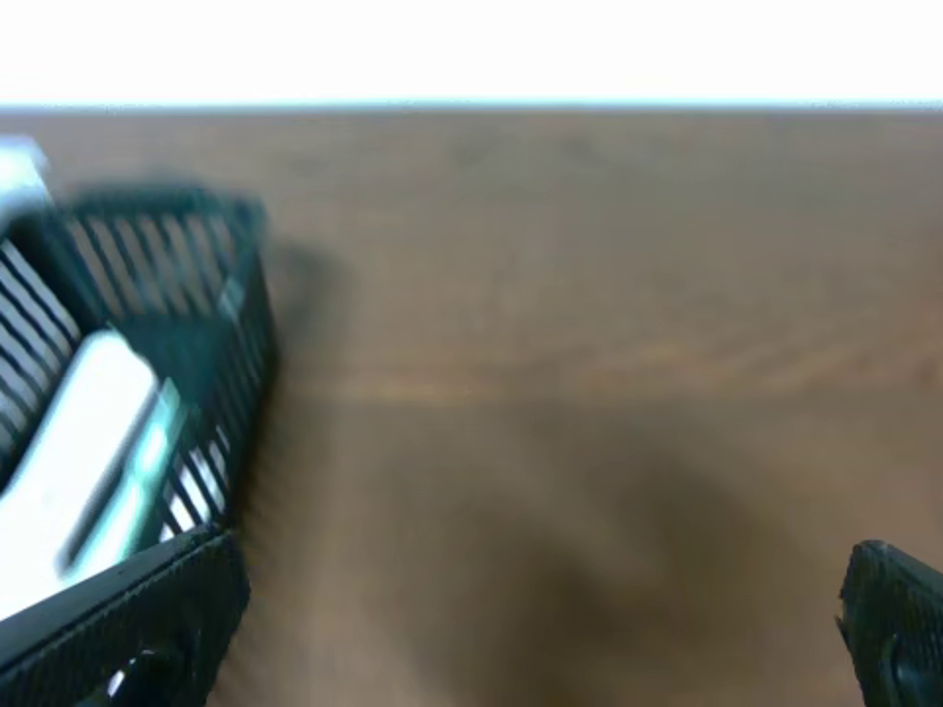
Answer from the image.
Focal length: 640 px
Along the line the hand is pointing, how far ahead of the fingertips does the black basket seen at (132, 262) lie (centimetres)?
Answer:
26 cm
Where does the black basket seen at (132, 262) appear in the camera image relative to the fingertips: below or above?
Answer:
above
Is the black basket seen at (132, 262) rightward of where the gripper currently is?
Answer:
no
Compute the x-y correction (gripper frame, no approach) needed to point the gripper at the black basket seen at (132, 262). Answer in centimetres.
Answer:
left 22 cm, down 3 cm
